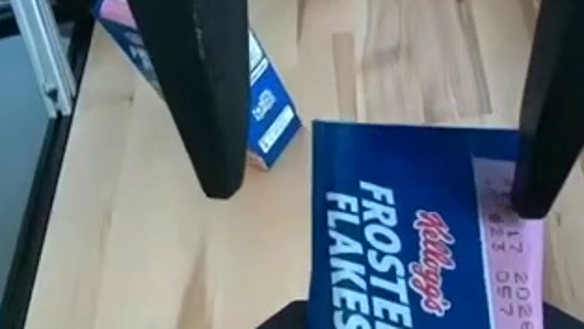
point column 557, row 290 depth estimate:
305mm.
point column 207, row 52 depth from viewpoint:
96mm.
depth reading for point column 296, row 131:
422mm.
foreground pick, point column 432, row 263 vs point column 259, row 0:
Point column 432, row 263.
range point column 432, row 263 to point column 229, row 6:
55mm.
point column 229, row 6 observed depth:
107mm.
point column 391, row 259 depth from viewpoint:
94mm.
